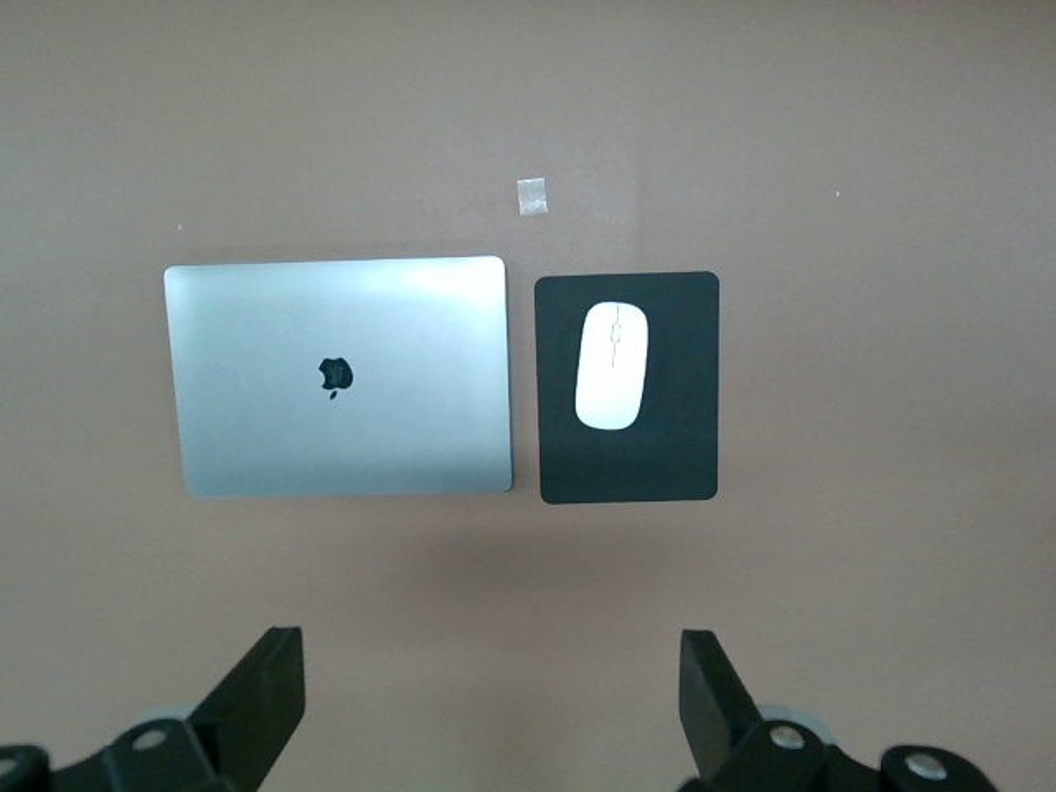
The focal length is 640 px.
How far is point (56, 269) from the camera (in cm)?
57.0
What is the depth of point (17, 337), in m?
0.579
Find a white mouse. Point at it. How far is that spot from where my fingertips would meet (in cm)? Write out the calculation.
Where the fingertips would meet: at (493, 645), depth ≈ 16.4 cm
White mouse: at (614, 347), depth ≈ 56.9 cm
Ahead = object depth - fingertip depth = 56.9 - 16.4 = 40.5 cm
Right of the fingertips ≈ 8.3 cm
Down from the fingertips ≈ -11.2 cm
Distance = √(ahead² + right² + down²) = √(40.5² + 8.3² + (-11.2)²) = 42.8 cm
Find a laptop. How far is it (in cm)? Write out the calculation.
Location: (332, 378)
Opposite edges: (173, 383), (508, 373)
Apparent span = √((508 - 173)² + (383 - 373)²) = 335 px
Actual span ≈ 30.4 cm
Depth = focal length × actual span / apparent span = 640 × 30.4 / 335 = 58.1 cm
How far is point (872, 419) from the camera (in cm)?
57.7
